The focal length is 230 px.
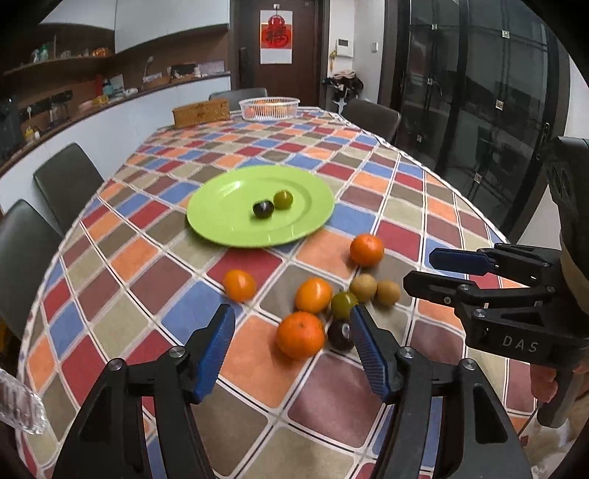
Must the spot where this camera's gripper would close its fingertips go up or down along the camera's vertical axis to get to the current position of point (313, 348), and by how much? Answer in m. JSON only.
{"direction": "down", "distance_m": 0.040}

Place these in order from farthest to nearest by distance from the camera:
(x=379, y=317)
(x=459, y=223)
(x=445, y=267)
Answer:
(x=459, y=223), (x=379, y=317), (x=445, y=267)

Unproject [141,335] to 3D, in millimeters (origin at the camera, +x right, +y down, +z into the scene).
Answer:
(-156, 88, 184)

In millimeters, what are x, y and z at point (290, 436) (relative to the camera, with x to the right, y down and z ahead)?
(-1, 143, 131)

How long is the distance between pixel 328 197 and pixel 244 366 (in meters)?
0.256

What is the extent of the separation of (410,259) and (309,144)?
440mm

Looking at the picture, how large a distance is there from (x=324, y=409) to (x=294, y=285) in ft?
0.424

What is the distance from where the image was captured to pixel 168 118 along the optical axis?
1506mm

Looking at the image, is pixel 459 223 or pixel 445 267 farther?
pixel 459 223

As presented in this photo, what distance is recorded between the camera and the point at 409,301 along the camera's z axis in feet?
0.724

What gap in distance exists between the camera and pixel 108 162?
103.2 centimetres

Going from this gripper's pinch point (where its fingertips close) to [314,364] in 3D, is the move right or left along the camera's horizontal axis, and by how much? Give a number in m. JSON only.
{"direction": "right", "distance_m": 0.020}

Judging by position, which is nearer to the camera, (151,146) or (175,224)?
(175,224)

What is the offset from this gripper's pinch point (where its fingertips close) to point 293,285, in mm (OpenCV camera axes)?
(2, 2, 108)

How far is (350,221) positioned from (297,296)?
0.162 m

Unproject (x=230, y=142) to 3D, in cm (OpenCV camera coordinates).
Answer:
(-18.0, -31.5, 59.1)

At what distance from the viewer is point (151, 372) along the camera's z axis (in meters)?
0.064

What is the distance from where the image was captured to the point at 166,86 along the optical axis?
1.308m

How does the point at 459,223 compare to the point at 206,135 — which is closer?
the point at 459,223

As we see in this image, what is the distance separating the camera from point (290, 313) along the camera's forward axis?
0.702 ft

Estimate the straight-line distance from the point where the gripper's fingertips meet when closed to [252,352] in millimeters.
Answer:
84

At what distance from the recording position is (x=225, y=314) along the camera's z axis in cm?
10.6

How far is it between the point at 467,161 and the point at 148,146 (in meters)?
1.690

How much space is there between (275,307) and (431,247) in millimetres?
240

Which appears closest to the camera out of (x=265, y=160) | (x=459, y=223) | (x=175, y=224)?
(x=175, y=224)

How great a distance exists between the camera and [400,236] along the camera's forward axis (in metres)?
0.299

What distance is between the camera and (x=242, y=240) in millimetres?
260
